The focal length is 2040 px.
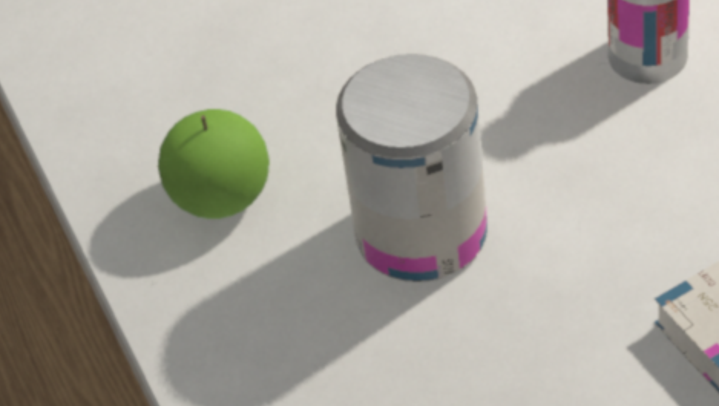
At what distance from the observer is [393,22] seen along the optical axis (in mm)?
1251

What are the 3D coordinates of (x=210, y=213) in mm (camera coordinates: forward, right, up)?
(1138, -83, -6)

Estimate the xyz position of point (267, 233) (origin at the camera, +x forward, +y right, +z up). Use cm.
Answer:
(115.2, -5.2, -1.7)

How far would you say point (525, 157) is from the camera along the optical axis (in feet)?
3.84

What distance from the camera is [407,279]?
1114 millimetres

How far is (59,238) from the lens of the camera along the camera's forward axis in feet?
7.31

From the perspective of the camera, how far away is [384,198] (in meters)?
1.06

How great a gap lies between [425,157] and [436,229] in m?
0.06

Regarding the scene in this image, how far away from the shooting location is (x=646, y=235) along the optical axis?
112.4 centimetres

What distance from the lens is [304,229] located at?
3.777ft

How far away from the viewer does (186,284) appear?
1134 mm

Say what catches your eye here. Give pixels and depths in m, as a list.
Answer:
- can (413,166): 1.041 m
